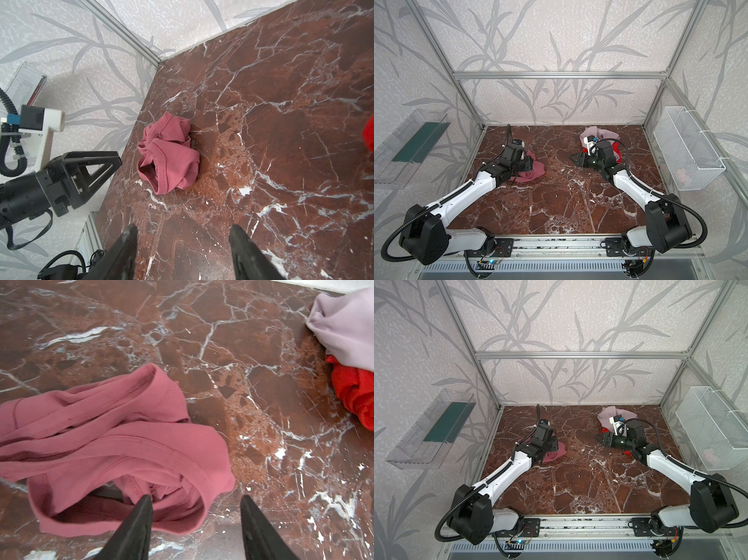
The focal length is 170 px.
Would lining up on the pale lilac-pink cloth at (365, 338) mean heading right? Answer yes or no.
yes
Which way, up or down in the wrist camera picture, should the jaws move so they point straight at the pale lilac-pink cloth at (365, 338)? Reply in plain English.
Go up to aim at the pale lilac-pink cloth at (365, 338).
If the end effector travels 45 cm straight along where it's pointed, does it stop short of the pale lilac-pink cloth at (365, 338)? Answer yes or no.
no
